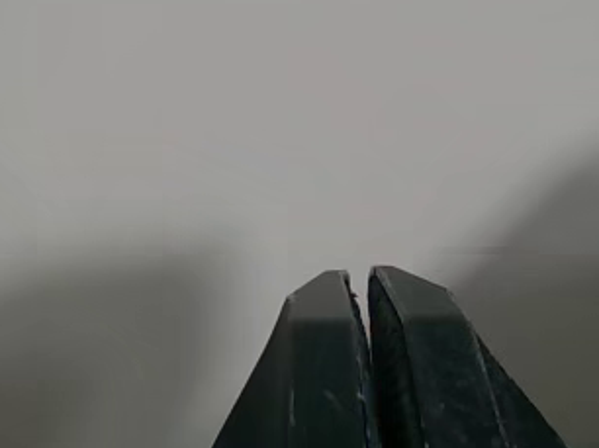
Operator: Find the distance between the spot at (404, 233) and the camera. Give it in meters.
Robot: approx. 0.135 m
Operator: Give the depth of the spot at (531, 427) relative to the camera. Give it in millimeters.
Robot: approx. 68 mm
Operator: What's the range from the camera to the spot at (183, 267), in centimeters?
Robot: approx. 12.2 cm
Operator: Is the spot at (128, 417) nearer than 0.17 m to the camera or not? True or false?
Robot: true
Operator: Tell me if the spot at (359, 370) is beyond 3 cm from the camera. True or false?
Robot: true
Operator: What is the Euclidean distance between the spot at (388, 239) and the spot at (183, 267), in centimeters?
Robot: approx. 3.6 cm
